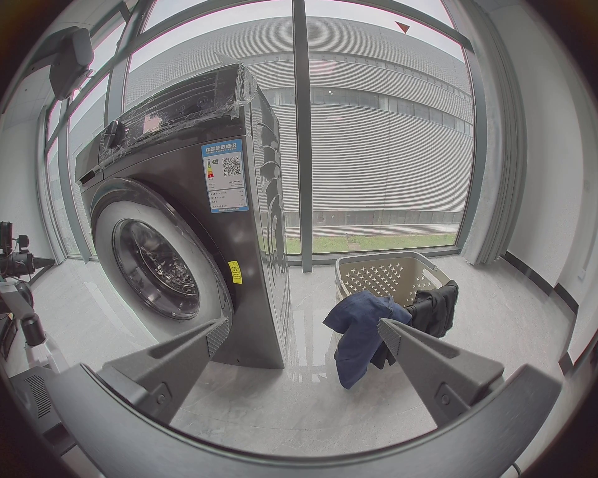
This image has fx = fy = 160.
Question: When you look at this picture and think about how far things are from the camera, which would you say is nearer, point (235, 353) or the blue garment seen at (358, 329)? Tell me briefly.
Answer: The blue garment seen at (358, 329) is closer to the camera.

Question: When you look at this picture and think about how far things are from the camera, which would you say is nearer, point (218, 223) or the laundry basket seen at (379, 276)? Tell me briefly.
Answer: Point (218, 223) is closer to the camera.

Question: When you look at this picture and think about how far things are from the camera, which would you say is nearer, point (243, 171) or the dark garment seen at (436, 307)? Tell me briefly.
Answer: Point (243, 171) is closer to the camera.

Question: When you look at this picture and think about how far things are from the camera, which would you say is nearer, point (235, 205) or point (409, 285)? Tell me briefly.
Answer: Point (235, 205) is closer to the camera.

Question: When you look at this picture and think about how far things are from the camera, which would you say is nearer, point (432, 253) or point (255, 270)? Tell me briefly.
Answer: Point (255, 270) is closer to the camera.

